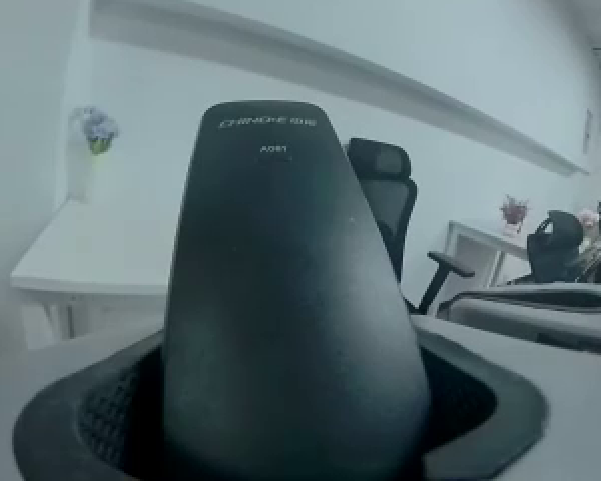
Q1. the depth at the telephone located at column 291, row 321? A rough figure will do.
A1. Approx. 83mm

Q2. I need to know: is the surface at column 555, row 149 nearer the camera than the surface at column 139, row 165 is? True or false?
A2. False

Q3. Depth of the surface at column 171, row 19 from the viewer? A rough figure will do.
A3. Approx. 826mm

